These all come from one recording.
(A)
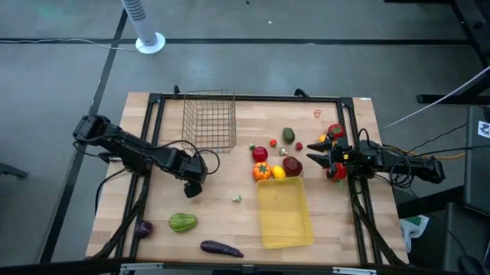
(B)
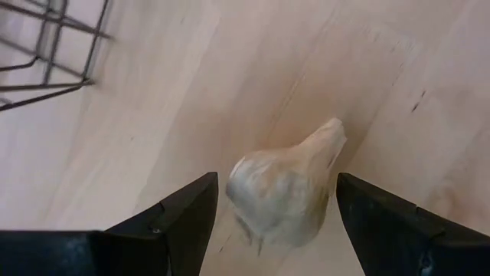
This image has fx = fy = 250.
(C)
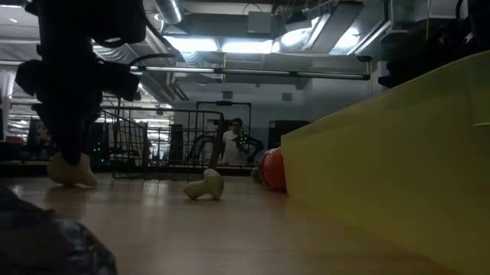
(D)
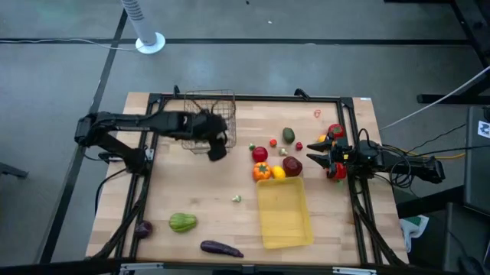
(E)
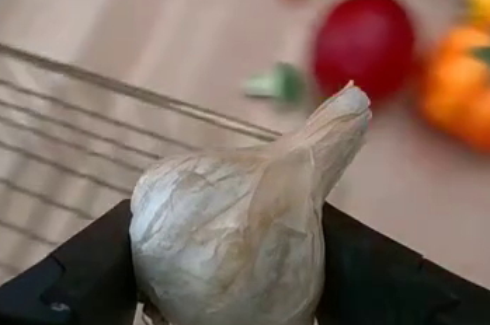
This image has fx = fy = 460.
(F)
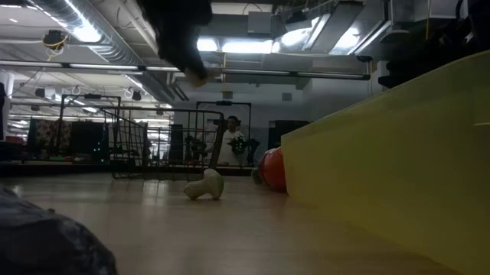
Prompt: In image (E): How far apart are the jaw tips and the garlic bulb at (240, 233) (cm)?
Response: approx. 2.6 centimetres

